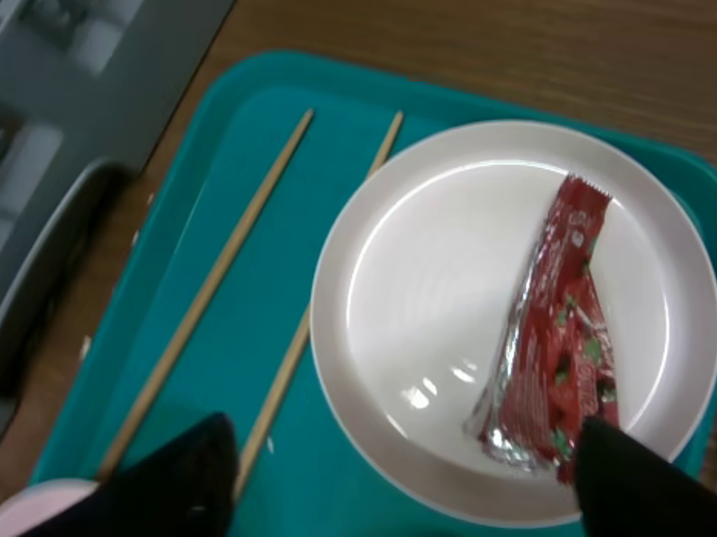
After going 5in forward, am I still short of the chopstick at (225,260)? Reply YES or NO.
YES.
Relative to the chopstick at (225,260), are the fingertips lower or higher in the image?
Lower.
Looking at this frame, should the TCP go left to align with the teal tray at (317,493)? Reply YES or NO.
YES.
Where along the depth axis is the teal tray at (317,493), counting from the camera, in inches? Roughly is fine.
About 10in.
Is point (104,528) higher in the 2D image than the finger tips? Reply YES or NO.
NO.
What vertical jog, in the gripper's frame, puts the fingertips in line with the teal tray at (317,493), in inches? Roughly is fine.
Down by 6in.
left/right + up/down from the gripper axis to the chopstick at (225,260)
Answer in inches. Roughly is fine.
Left by 4in / down by 2in.
